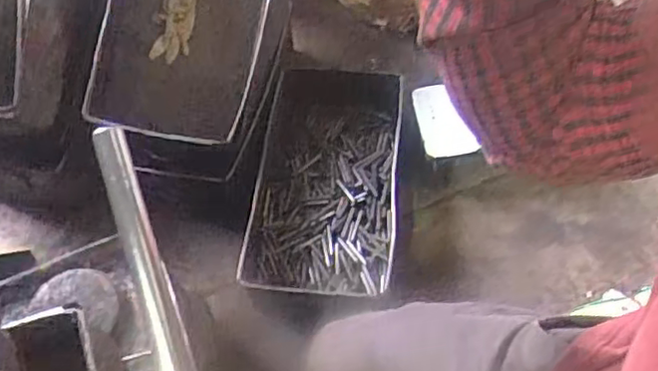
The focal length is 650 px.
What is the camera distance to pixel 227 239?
161.4cm

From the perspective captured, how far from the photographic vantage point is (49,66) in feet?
5.123

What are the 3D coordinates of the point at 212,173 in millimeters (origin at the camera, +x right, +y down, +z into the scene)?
(-277, -30, 1557)

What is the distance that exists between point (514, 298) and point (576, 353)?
3.087 ft

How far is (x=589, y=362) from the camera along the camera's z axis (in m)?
0.583

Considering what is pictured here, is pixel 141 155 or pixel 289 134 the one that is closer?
pixel 141 155

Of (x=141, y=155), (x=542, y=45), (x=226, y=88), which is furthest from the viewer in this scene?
(x=226, y=88)

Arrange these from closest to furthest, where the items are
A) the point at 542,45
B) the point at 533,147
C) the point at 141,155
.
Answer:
the point at 542,45, the point at 533,147, the point at 141,155

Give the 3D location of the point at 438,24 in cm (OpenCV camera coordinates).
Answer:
(6.3, -9.3, 37.9)

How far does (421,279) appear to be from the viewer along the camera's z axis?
1.535m

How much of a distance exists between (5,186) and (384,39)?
1086 mm

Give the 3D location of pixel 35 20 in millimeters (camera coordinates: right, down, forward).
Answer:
(-676, -380, 1504)

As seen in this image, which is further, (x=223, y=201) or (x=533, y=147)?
(x=223, y=201)

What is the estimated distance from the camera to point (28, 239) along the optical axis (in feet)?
5.470

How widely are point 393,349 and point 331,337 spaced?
8.4cm

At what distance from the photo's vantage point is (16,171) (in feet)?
5.207

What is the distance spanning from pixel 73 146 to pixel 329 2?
2.768 ft

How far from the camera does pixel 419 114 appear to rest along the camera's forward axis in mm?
1568

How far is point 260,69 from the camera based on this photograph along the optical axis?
5.718ft

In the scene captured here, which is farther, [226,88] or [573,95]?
[226,88]

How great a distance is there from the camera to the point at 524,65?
39.4 cm

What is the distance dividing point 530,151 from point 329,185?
1.199 m

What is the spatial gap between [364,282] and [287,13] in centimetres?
77.1
